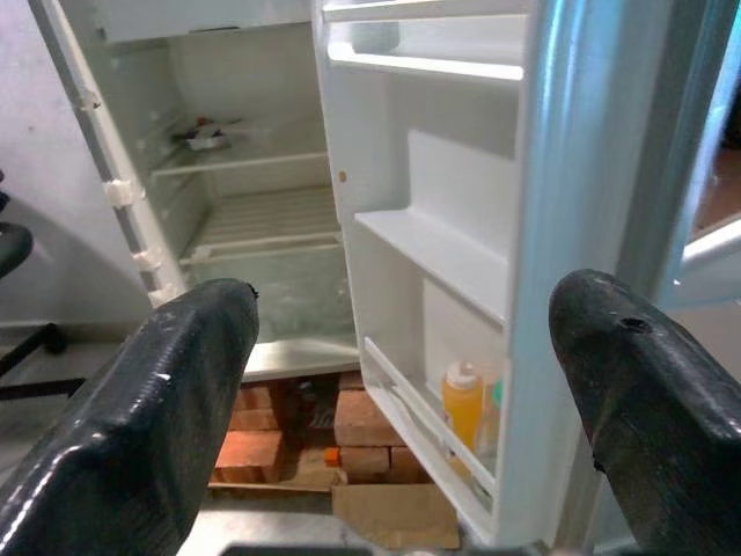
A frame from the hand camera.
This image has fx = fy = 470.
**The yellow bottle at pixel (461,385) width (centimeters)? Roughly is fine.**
5 centimeters

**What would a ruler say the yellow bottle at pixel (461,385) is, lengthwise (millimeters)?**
93 millimeters

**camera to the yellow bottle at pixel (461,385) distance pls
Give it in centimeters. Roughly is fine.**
57 centimeters

